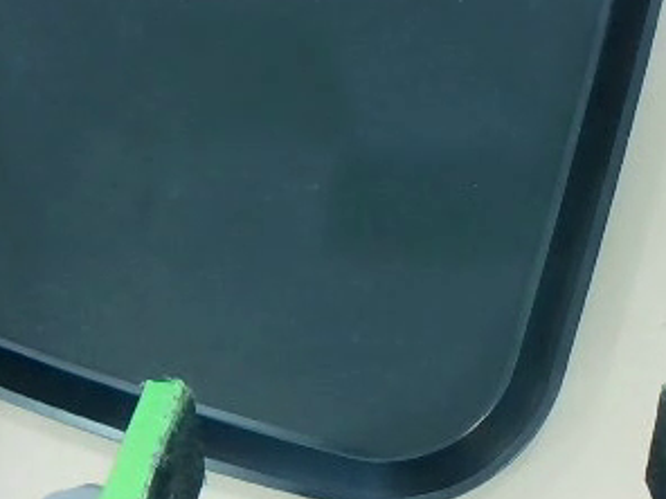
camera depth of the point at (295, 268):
10.7 inches
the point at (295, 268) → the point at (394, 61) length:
3.0 inches
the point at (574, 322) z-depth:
10.2 inches
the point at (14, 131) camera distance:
10.6 inches
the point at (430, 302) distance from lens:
10.7 inches
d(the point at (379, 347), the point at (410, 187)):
2.2 inches
